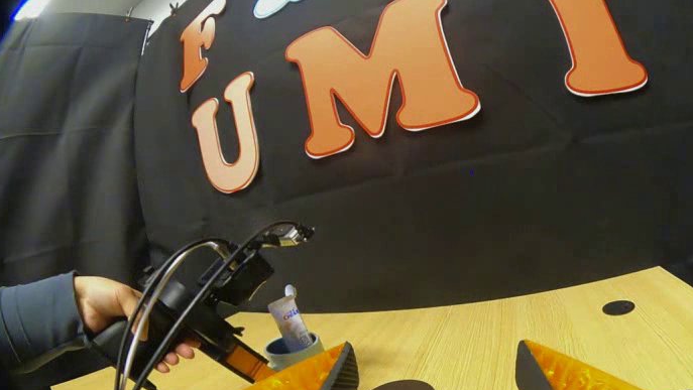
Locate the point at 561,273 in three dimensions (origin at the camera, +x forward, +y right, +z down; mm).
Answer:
(467, 376, 160)

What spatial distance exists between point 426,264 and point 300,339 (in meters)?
0.304

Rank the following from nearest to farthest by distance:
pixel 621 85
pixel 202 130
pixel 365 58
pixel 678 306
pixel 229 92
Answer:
pixel 678 306 → pixel 621 85 → pixel 365 58 → pixel 229 92 → pixel 202 130

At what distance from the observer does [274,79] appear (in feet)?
2.304

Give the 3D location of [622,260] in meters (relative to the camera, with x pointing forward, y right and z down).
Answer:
(0.402, 0.477, 0.129)

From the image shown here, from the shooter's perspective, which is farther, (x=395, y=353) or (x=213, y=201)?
(x=213, y=201)

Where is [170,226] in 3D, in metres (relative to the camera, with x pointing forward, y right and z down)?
(0.945, -0.586, 0.101)

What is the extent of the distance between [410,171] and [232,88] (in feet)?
1.815

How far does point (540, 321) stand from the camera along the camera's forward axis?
0.384 m

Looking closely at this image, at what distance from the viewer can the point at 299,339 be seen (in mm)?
402

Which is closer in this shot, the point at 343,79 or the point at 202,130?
the point at 343,79

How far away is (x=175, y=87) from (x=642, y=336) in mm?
1347

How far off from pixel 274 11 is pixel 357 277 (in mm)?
780

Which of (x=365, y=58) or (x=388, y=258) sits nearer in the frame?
(x=365, y=58)

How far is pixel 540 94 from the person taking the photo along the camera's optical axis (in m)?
0.433

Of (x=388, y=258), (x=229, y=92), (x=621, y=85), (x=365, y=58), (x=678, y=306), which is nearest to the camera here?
(x=678, y=306)

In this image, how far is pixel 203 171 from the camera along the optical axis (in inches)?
35.18

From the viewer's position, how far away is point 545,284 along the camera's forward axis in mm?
484

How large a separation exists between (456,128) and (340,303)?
508 millimetres

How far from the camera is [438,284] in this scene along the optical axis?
591mm

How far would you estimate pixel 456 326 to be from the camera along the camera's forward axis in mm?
478

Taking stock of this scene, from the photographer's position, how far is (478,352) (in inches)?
14.38

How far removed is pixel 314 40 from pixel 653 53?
0.668m
